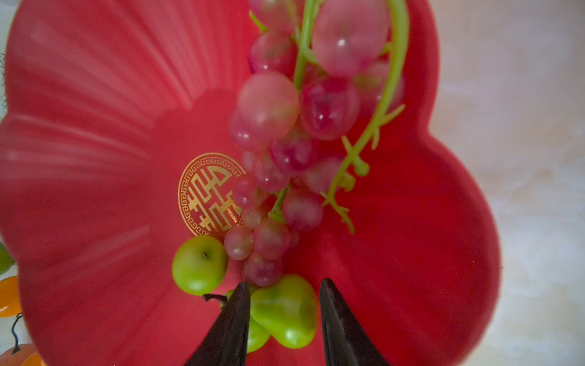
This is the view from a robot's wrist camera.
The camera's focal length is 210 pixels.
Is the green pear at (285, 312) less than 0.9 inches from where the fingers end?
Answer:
Yes
